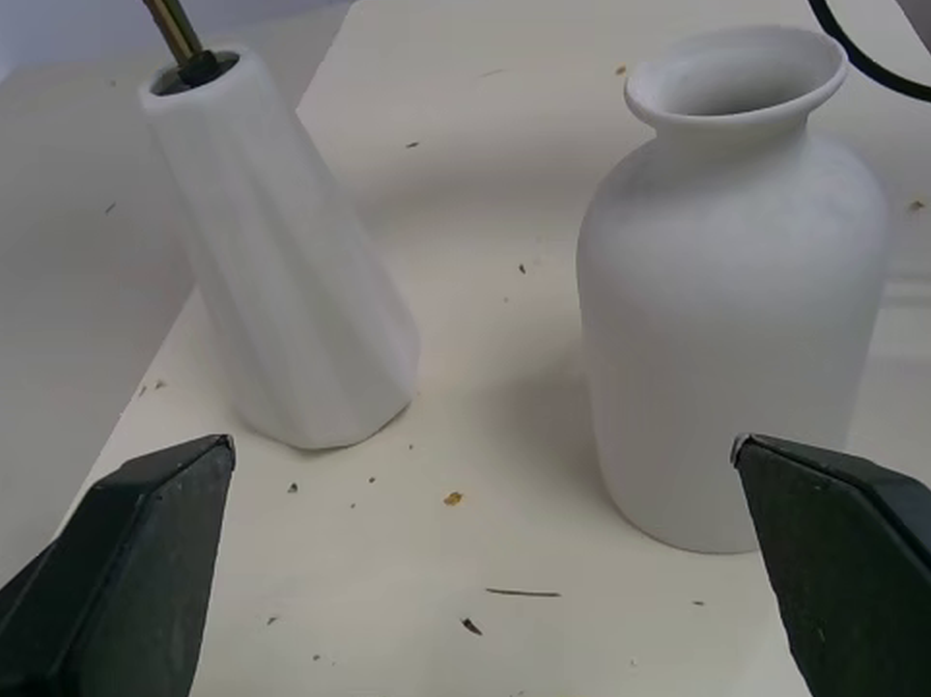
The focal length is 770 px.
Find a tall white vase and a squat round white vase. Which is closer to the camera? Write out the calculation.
Tall white vase: pixel (317, 334), depth ≈ 27.7 cm
Squat round white vase: pixel (733, 246), depth ≈ 17.1 cm
Compare the depths: 17.1 < 27.7
Closer to the camera: squat round white vase
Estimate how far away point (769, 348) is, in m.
0.180
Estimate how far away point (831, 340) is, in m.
0.182
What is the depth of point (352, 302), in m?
0.280
